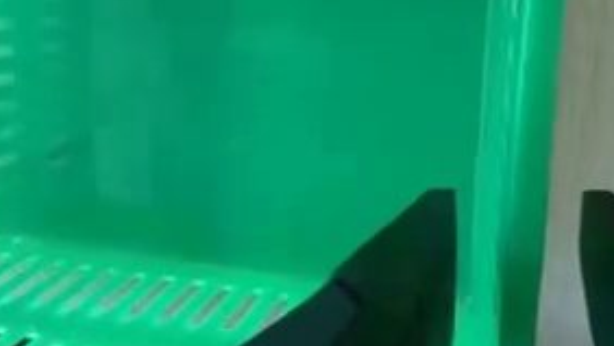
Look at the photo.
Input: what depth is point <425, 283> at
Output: Point <425, 283> sits about 7.4 cm away.
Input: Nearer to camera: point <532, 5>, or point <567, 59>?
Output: It looks like point <532, 5> is nearer.
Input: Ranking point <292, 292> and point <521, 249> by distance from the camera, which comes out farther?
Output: Point <292, 292> is the more distant one.
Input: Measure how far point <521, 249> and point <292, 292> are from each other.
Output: ~9.2 cm
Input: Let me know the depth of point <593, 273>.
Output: Estimated at 9.2 cm.
